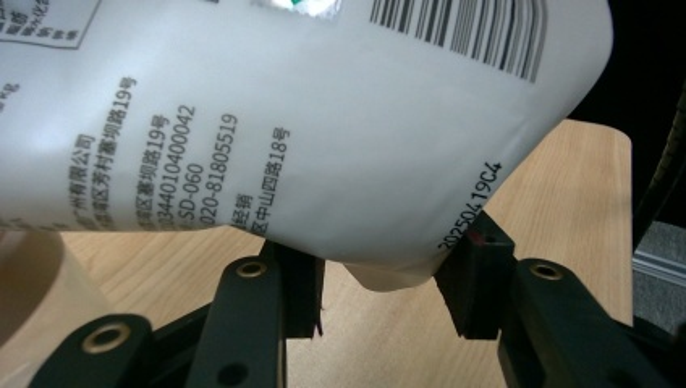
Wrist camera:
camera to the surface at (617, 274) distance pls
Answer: 18.2 centimeters
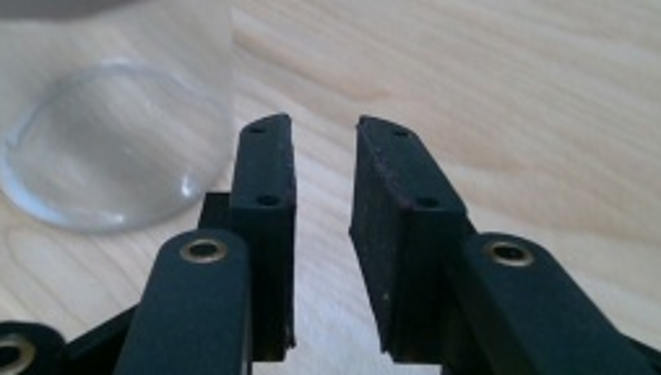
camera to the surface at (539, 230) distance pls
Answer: 18.2 centimeters
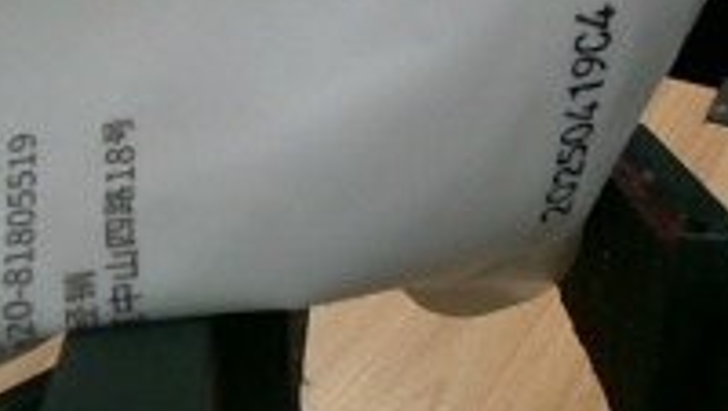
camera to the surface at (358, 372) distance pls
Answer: 24.0 centimeters
